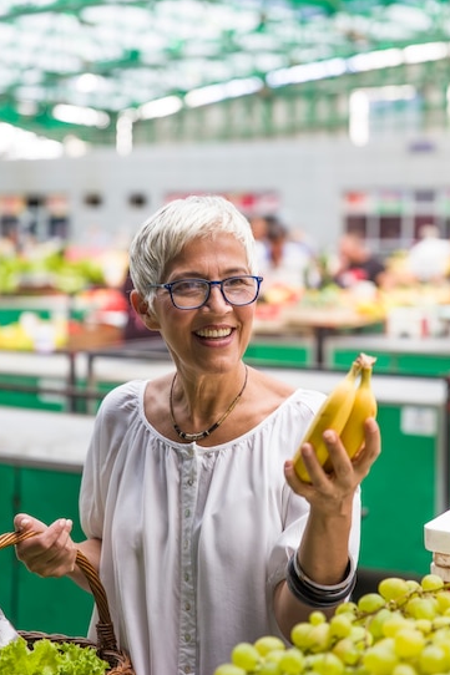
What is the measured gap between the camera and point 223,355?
1.77m

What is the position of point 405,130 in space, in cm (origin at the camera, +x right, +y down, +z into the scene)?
(565, -649, 3465)

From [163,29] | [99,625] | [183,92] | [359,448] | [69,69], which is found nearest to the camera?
[359,448]

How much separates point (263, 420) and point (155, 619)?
37 centimetres

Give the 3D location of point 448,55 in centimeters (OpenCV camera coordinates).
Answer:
(651, -824, 3233)

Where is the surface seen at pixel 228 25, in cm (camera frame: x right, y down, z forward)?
(8, -699, 2480)

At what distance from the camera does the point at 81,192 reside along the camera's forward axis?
2540 centimetres

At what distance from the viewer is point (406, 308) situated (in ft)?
25.8

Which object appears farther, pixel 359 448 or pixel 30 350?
pixel 30 350

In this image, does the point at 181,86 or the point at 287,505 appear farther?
the point at 181,86

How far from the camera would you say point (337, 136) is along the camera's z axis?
121ft

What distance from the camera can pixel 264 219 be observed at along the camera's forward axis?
10534mm

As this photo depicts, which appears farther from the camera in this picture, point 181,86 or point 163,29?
point 181,86

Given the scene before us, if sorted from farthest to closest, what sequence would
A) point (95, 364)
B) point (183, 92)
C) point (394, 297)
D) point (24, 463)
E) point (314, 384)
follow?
point (183, 92), point (394, 297), point (95, 364), point (314, 384), point (24, 463)

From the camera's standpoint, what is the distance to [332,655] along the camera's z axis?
112 centimetres

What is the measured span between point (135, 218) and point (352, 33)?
680cm

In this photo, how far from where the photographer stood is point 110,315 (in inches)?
327

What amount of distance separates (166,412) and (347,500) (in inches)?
22.8

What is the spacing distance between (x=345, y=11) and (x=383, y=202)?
4.47m

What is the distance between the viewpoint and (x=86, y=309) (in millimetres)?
10172

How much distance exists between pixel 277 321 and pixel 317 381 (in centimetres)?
255

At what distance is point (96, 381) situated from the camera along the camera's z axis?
597 centimetres

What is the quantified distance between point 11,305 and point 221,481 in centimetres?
905
